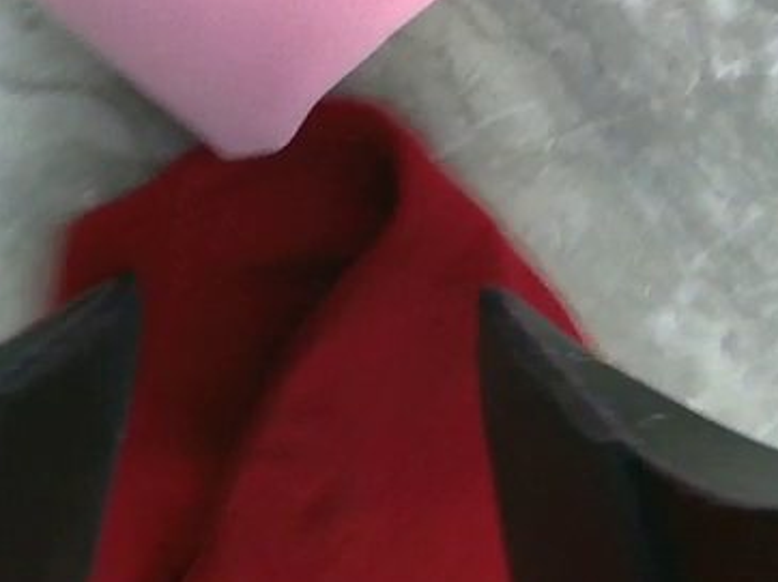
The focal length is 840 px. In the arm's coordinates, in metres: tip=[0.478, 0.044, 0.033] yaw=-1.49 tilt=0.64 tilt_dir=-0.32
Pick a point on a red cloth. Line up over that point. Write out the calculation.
Red cloth: pixel (301, 557)
Spot straight below the gripper: (289, 277)
Error right in the image ≈ 0.000 m
Error up in the image ≈ -0.060 m
Image right, in the arm's axes = (cos(yaw), sin(yaw)) = (cos(-1.49), sin(-1.49)) = (0.081, -0.997)
Image up, in the arm's axes = (-sin(yaw), cos(yaw)) = (0.997, 0.081)
Move = error right * image right + error up * image up = 0.000 * (0.081, -0.997) + (-0.060) * (0.997, 0.081) = (-0.060, -0.005) m
Goal = tip + move = (0.478, 0.044) + (-0.060, -0.005) = (0.418, 0.039) m
Distance to move = sqrt((-0.060)^2 + (-0.005)^2) = 0.060 m
Lined up before moving (within 0.02 m)? 0.060 >= 0.02, so no
